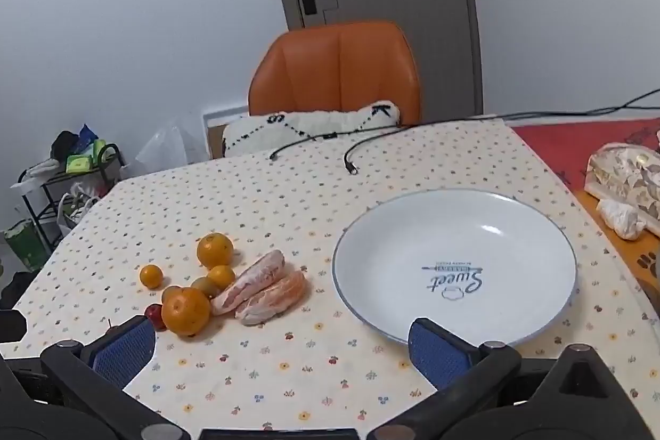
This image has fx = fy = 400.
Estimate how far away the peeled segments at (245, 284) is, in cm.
37.1
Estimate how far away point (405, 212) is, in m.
0.381
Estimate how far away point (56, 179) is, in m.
1.905
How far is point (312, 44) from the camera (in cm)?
101.2
